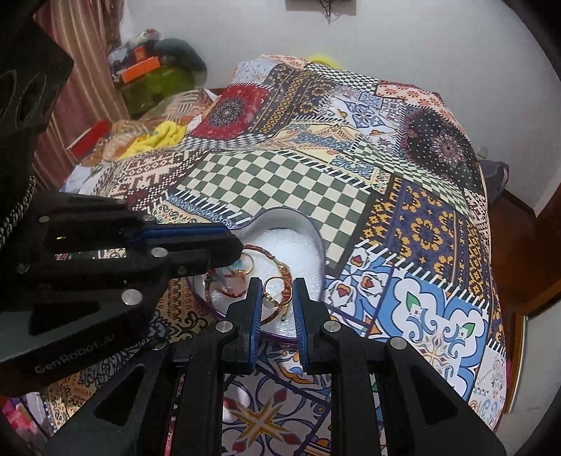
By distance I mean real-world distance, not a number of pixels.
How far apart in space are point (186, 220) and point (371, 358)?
198 millimetres

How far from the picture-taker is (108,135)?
29.32 inches

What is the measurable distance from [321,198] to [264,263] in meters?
0.100

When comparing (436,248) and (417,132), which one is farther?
(417,132)

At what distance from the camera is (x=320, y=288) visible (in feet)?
0.439

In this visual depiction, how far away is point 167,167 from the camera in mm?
265

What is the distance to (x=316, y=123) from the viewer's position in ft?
1.386

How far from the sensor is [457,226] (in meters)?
0.193

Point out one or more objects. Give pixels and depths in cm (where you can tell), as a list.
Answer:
- heart-shaped purple box [304, 222]: 16.5 cm
- red braided bracelet [282, 270]

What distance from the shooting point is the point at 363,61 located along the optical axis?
89.1 centimetres

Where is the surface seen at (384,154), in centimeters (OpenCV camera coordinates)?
(22.2, -15.4, 37.1)

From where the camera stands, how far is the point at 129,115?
1.349 metres

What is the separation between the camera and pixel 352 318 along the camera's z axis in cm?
14.8

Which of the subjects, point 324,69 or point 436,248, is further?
point 324,69

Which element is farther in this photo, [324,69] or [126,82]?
[126,82]

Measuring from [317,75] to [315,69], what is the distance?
4.7 centimetres

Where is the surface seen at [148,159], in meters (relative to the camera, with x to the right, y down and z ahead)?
(-0.192, -0.111, 0.280)

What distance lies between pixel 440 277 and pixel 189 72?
1.896 m
